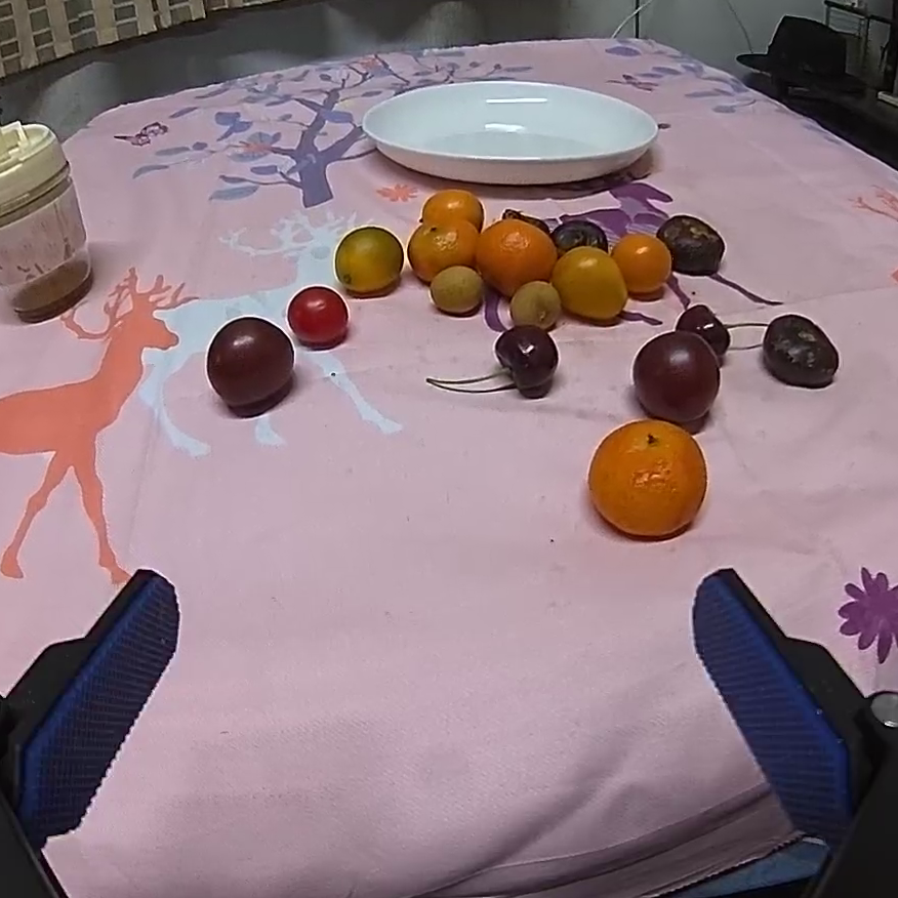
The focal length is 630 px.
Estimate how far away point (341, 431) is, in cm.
27.4
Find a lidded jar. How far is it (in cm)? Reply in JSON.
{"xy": [23, 220], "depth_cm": 32.0}
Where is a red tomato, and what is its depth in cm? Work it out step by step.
Location: (317, 315)
Endpoints: (304, 288), (333, 347)
Apparent span = sqrt((333 - 304)**2 + (347 - 288)**2) = 66 px
True span ~ 3.4 cm
Distance from the camera = focal length * true span / apparent span = 630 * 3.4 / 66 = 32.5 cm
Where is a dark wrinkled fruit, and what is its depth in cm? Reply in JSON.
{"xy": [802, 349], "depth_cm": 27.2}
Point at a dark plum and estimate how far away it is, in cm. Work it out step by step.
Location: (250, 364)
Endpoints: (223, 325), (278, 402)
Apparent span = sqrt((278 - 223)**2 + (402 - 325)**2) = 95 px
True span ~ 4.3 cm
Distance from the camera = focal length * true span / apparent span = 630 * 4.3 / 95 = 28.5 cm
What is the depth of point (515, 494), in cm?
24.1
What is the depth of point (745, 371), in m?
0.288
